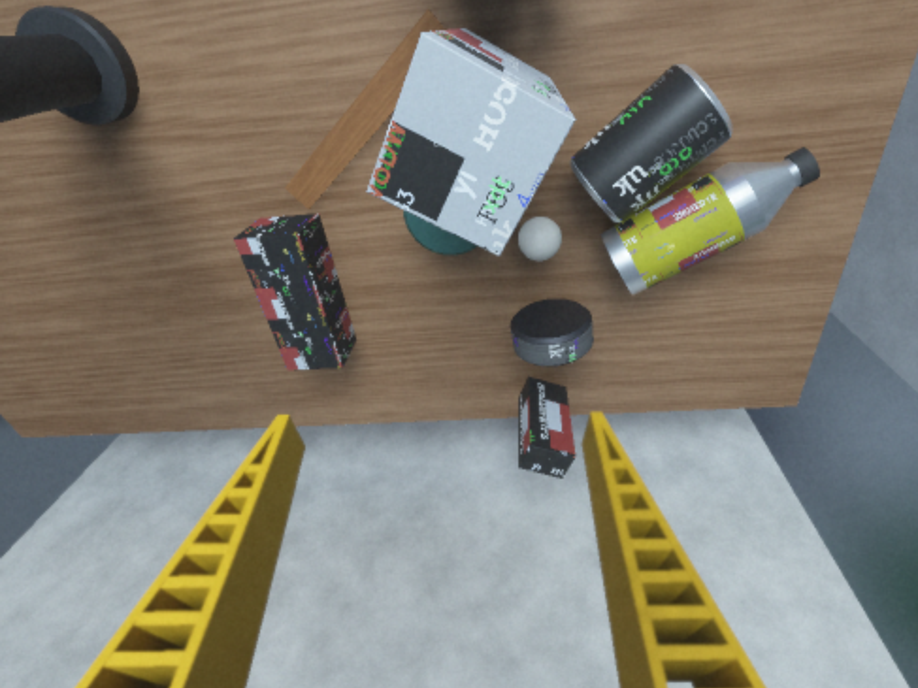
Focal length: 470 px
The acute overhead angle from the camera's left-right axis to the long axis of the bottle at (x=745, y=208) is 36 degrees.
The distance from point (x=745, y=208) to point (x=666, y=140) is 9.4 centimetres.
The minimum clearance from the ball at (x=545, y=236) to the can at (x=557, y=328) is 5.7 centimetres.
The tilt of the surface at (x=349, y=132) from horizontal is 0 degrees.
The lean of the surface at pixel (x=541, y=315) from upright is 0 degrees.
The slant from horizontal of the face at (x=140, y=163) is 0 degrees.
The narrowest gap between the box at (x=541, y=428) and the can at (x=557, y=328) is 7.3 centimetres.
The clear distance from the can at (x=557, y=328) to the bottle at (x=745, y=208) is 4.6 centimetres.
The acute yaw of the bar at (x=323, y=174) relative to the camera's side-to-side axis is 45 degrees.
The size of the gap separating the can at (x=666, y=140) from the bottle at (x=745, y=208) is 0.6 centimetres.
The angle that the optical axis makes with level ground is 54 degrees.
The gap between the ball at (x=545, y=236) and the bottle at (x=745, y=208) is 3.7 centimetres.
